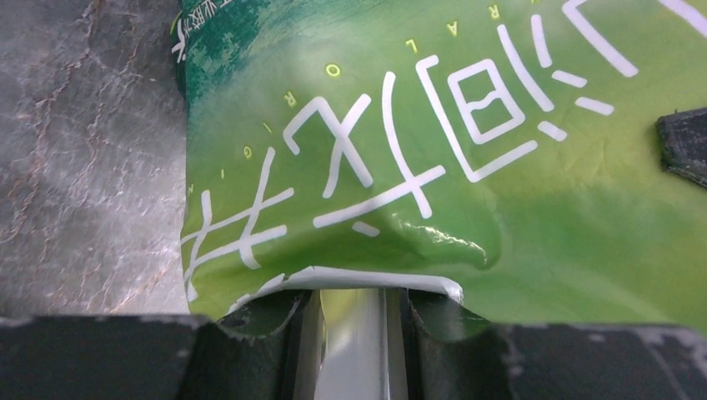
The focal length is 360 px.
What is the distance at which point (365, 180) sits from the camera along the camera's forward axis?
96 mm

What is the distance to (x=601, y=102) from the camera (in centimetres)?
9.7

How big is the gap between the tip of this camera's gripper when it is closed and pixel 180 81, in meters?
0.13

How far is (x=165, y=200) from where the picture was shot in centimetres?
20.2

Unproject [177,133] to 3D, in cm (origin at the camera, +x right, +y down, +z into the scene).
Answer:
(-10.0, -3.7, 19.6)

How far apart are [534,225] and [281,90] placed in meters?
0.08

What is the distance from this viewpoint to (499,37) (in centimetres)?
10.2

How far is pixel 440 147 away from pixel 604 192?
0.147ft

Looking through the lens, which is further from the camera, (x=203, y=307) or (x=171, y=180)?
(x=171, y=180)

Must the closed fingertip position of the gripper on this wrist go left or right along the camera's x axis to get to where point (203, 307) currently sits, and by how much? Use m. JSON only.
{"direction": "left", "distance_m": 0.043}

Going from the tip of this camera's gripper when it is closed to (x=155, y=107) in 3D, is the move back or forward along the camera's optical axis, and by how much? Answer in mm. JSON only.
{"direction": "forward", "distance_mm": 35}

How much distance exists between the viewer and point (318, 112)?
101 mm

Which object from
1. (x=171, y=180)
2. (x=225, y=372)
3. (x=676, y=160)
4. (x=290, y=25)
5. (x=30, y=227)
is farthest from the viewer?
(x=171, y=180)

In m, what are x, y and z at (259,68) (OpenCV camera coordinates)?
(-0.031, -0.042, 0.114)

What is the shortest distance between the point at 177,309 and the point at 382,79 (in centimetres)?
20.3

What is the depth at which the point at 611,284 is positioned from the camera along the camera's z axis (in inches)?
3.66

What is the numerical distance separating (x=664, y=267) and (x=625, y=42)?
6.0 cm

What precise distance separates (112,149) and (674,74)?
219 mm

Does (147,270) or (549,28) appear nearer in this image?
(549,28)

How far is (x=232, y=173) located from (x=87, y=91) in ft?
0.34

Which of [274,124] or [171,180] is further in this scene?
[171,180]

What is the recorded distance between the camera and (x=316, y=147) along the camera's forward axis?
0.10 m

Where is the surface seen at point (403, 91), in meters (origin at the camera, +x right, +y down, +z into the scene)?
(0.013, -0.031, 0.102)

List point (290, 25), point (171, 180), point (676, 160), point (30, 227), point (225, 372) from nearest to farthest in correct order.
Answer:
point (225, 372), point (676, 160), point (290, 25), point (30, 227), point (171, 180)

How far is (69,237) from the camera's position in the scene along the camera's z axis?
0.17m

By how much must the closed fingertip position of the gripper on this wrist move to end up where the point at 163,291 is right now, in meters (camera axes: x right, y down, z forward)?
(-0.116, 0.036, 0.067)

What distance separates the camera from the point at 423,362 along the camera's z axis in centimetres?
5.6
